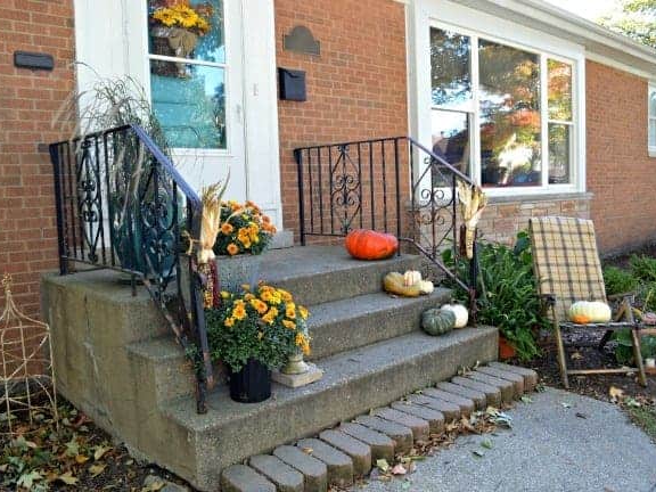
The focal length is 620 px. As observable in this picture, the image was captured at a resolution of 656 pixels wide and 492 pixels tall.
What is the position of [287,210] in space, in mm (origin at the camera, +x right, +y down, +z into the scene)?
(-321, -285, 4914)

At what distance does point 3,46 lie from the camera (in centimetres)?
336

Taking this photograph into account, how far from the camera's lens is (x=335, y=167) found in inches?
203

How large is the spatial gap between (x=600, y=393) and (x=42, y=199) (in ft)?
11.1

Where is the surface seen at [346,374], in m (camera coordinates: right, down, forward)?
(0.09, 0.60, 2.91)

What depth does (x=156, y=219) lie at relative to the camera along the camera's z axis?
2.64m

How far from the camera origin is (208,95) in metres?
4.37

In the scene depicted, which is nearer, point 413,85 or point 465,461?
point 465,461

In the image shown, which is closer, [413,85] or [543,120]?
[413,85]

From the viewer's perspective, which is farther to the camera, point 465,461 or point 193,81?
point 193,81

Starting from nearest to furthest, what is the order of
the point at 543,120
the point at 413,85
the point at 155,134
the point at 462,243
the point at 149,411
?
the point at 149,411, the point at 155,134, the point at 462,243, the point at 413,85, the point at 543,120

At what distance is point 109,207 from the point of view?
9.59 ft

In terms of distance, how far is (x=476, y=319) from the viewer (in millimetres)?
3942

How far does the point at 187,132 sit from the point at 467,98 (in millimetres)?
3454

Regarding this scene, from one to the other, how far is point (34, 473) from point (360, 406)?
142 centimetres

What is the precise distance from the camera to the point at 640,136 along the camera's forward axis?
33.3 ft

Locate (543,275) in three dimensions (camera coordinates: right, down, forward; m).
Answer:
(1.49, 0.20, 4.31)

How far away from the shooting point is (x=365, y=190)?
5537mm

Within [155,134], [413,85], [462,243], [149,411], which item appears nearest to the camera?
[149,411]

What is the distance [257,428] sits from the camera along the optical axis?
97.8 inches

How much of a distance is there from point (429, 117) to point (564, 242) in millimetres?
2080

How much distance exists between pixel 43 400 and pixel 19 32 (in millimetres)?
2040

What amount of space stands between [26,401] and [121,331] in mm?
1081
